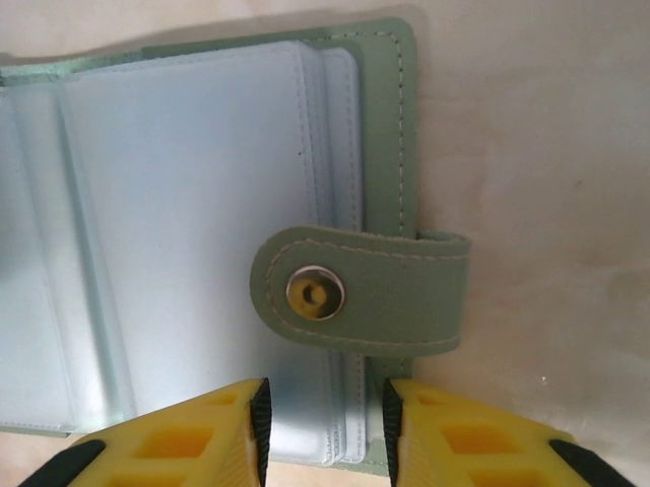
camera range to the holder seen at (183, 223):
8.9 cm.
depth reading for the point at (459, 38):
7.5 cm.
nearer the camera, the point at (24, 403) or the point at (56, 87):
The point at (56, 87).
